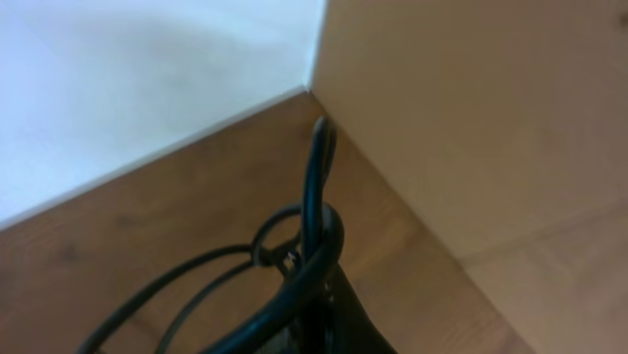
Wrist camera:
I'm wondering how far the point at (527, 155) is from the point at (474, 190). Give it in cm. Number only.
9.3
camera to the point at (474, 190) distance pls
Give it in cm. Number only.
42.0
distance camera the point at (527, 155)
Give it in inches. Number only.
13.3
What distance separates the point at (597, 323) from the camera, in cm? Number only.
36.9
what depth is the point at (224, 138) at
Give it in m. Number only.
0.561
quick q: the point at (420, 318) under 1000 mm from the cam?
yes
